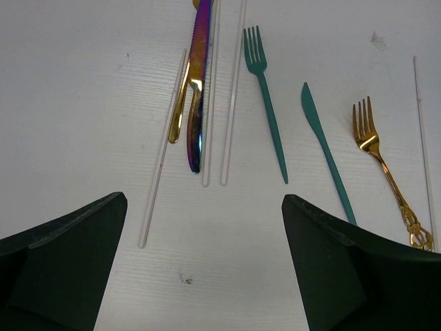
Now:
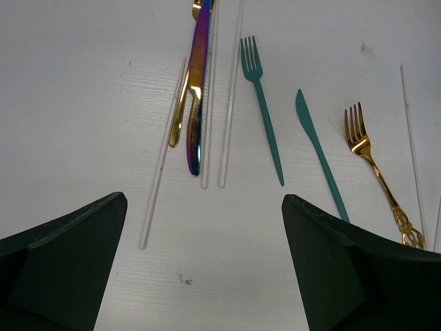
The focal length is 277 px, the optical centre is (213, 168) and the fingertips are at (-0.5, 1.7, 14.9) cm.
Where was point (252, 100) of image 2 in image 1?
[256, 94]
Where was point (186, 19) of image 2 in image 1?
[187, 8]
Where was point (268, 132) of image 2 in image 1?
[272, 128]
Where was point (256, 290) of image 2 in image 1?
[258, 289]
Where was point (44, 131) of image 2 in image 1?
[41, 127]
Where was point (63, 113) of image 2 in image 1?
[60, 108]
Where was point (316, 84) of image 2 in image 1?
[323, 77]
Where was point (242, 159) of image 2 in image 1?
[244, 156]
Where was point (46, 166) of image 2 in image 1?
[44, 162]
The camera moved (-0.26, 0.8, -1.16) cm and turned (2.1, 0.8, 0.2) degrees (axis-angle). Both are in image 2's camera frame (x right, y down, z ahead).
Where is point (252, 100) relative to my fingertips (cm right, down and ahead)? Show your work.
In image 1: (256, 94)
Lens distortion: small
Without the rotation = (256, 94) rotated by (-2.1, -0.8, -0.2) degrees = (251, 105)
Disparity in y = 105 - 100 = 5 px, too small to triangulate
Depth ~ 32.9 cm
Right of the camera = (x - centre x) * depth / focal length = (252 - 213) * 32.9 / 277 = 4.6 cm
Down from the camera = (y - centre y) * depth / focal length = (100 - 168) * 32.9 / 277 = -8.1 cm
From the fingertips = (right, down, depth) - fingertips = (4.6, -8.1, 32.9) - (-0.5, 1.7, 14.9) = (5.1, -9.8, 18.0) cm
Is that point where the fingertips would close? no
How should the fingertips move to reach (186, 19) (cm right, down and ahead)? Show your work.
In image 1: (187, 8)
Lens distortion: small
Without the rotation = (187, 8) rotated by (-2.1, -0.8, -0.2) degrees = (183, 21)
Disparity in x = 183 - 186 = -3 px, too small to triangulate
Depth ~ 32.6 cm
Right of the camera ~ -3.2 cm
Down from the camera ~ -17.7 cm
From the fingertips = (right, down, depth) - fingertips = (-3.2, -17.7, 32.6) - (-0.5, 1.7, 14.9) = (-2.7, -19.4, 17.7) cm
Is that point where the fingertips would close? no
